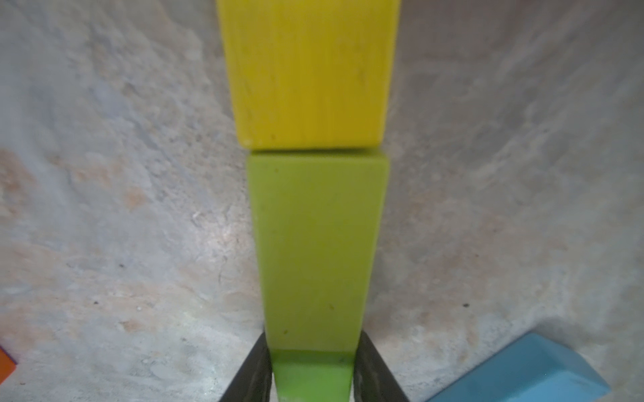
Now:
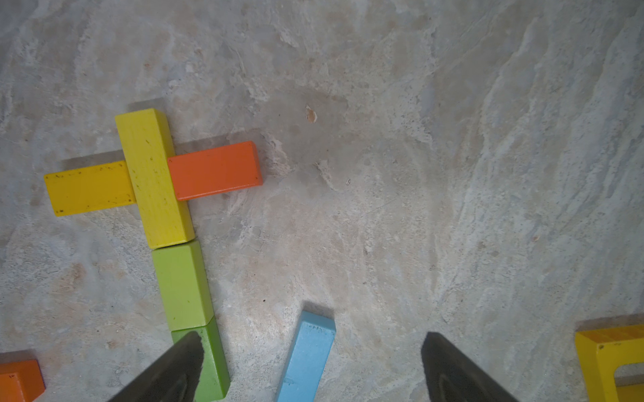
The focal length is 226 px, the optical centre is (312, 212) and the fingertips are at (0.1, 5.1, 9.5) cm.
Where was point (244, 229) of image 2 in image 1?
[520, 138]
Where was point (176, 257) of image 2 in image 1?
[335, 182]
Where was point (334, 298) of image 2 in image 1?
[607, 323]
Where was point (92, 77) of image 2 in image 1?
out of view
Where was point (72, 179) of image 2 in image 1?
out of view
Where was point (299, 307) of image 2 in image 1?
[527, 325]
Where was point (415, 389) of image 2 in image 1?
out of view
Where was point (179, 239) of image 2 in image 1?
[360, 135]
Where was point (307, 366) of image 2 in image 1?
out of view
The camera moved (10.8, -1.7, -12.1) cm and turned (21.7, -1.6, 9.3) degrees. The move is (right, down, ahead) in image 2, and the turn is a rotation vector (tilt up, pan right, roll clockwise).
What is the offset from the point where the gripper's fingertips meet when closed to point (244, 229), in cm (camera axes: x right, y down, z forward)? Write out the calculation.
In image 1: (520, 138)
Lens distortion: small
Without the rotation = (520, 138) rotated by (-21.7, 1.6, -9.3) degrees = (508, 194)
Parallax in x = 508 − 244 = 264 px
Pixels from centre = 508 − 312 = 196 px
Depth = (focal length × move right − pixels from centre × move ahead) ÷ parallax = (226 × 10.8 − 196 × (-12.1)) ÷ 264 = (2440.8 − (-2371.6)) ÷ 264 = 4812.4 ÷ 264 = 18.2 cm
Right of the camera = (x − centre x) × depth ÷ focal length = (244 − 312) × 18.2 ÷ 226 = -5.5 cm
Down from the camera = (y − centre y) × depth ÷ focal length = (229 − 212) × 18.2 ÷ 226 = 1.4 cm
From the fingertips = (right, down, depth) − fingertips = (-5.5, 1.4, 18.2) − (0.1, 5.1, 9.5) = (-5.6, -3.7, 8.7) cm
Would closing now pinch that exact spot? no
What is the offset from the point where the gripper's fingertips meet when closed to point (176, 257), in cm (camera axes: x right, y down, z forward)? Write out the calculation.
In image 1: (335, 182)
Lens distortion: small
Without the rotation = (335, 182) rotated by (-21.7, 1.6, -9.3) degrees = (344, 265)
Parallax in x = 344 − 176 = 168 px
Pixels from centre = 344 − 312 = 32 px
Depth = (focal length × move right − pixels from centre × move ahead) ÷ parallax = (226 × 10.8 − 32 × (-12.1)) ÷ 168 = (2440.8 − (-387.2)) ÷ 168 = 2828 ÷ 168 = 16.8 cm
Right of the camera ≈ -10.1 cm
Down from the camera ≈ 3.1 cm
From the fingertips = (right, down, depth) − fingertips = (-10.1, 3.1, 16.8) − (0.1, 5.1, 9.5) = (-10.2, -2.0, 7.3) cm
Would closing now pinch that exact spot? no
